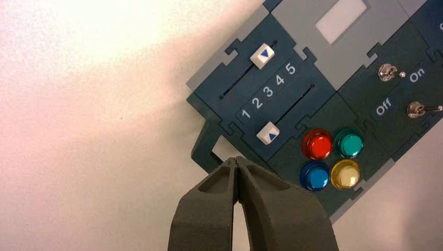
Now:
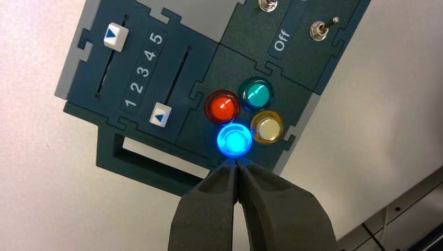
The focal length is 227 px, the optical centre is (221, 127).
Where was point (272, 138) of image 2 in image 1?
[348, 186]
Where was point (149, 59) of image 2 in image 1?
[278, 83]
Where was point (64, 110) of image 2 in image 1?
[187, 99]
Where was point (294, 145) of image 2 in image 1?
[359, 197]
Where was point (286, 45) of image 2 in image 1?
[385, 112]
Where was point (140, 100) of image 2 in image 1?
[255, 114]
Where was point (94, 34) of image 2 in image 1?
[242, 46]
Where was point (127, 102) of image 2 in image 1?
[243, 112]
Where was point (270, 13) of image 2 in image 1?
[384, 82]
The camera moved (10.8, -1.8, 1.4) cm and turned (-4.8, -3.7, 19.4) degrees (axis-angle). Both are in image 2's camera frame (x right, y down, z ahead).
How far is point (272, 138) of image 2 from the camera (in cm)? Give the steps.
Match in image 1: (348, 186)
Lens distortion: small
Corrected for the turn = (348, 186) rotated by (4.8, 3.7, -19.4) degrees = (376, 119)
Parallax in x = 376 - 272 = 104 px
Pixels from centre = 376 - 221 = 155 px
Depth = (focal length × move right - pixels from centre × move ahead) / parallax = (227 × 10.8 - 155 × 1.4) / 104 = (2451.6 - 217) / 104 = 2234.6 / 104 = 21.5 cm
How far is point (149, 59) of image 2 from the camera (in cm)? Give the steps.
Match in image 1: (278, 83)
Lens distortion: small
Corrected for the turn = (278, 83) rotated by (4.8, 3.7, -19.4) degrees = (273, 43)
Parallax in x = 273 - 149 = 124 px
Pixels from centre = 273 - 221 = 52 px
Depth = (focal length × move right - pixels from centre × move ahead) / parallax = (227 × 10.8 - 52 × 1.4) / 124 = (2451.6 - 72.8) / 124 = 2378.8 / 124 = 19.2 cm
